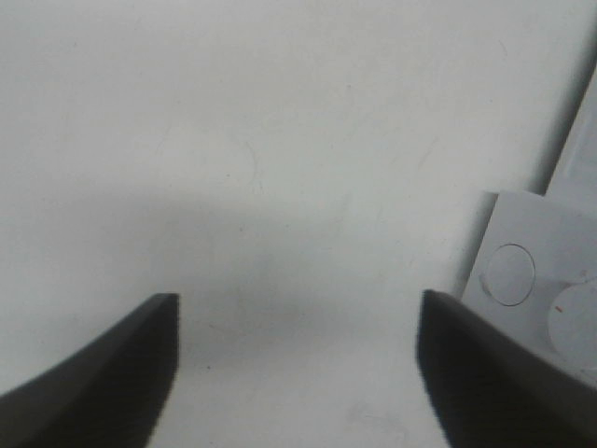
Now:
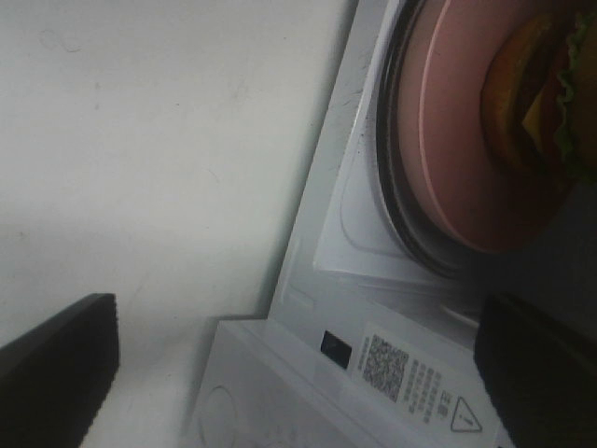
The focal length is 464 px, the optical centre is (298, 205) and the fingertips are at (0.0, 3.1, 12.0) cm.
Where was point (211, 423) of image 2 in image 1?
[497, 277]
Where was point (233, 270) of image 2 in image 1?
[511, 144]
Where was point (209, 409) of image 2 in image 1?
[493, 266]
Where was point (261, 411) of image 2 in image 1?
[574, 254]
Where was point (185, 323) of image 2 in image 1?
[463, 191]
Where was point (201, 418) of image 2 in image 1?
[483, 276]
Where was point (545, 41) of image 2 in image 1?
out of view
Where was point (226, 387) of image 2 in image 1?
[517, 243]
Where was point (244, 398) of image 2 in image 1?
[546, 248]
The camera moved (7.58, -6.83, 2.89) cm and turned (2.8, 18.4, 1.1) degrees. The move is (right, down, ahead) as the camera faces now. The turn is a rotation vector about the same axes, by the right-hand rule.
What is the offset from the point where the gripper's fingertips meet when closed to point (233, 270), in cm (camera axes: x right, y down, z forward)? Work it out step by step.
Match in image 1: (511, 144)
Lens distortion: small
With the camera's turn undone = (511, 144) rotated by (-2.8, -18.4, -1.1) degrees = (347, 169)
Shift in x = 347 − 233 = 114 px
Pixels from centre = 347 − 298 = 49 px
Depth = (focal length × move right − pixels from centre × move ahead) ÷ shift = (464 × 7.58 − 49 × 2.89) ÷ 114 = (3517.12 − 141.61) ÷ 114 = 3375.51 ÷ 114 = 29.6 cm
Right of the camera = (x − centre x) × depth ÷ focal length = (233 − 298) × 29.6 ÷ 464 = -4.1 cm
Down from the camera = (y − centre y) × depth ÷ focal length = (270 − 205) × 29.6 ÷ 464 = 4.1 cm
Offset = (right, down, depth) − fingertips = (-4.1, 4.1, 29.6) − (0.0, 3.1, 12.0) = (-4.1, 1.0, 17.6) cm
Between the fingers? no
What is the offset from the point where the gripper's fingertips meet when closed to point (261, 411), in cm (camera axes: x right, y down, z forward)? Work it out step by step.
Match in image 1: (574, 254)
Lens distortion: small
With the camera's turn undone = (574, 254) rotated by (-2.8, -18.4, -1.1) degrees = (401, 267)
Shift in y = 267 − 411 = -144 px
Pixels from centre = 267 − 205 = 62 px
Depth = (focal length × move down − pixels from centre × move ahead) ÷ shift = (464 × (-6.83) − 62 × 2.89) ÷ (-144) = (-3169.12 − 179.18) ÷ (-144) = -3348.3 ÷ (-144) = 23.3 cm
Right of the camera ≈ -1.8 cm
Down from the camera ≈ 10.2 cm
Offset = (right, down, depth) − fingertips = (-1.8, 10.2, 23.3) − (0.0, 3.1, 12.0) = (-1.8, 7.1, 11.3) cm
Between the fingers? no
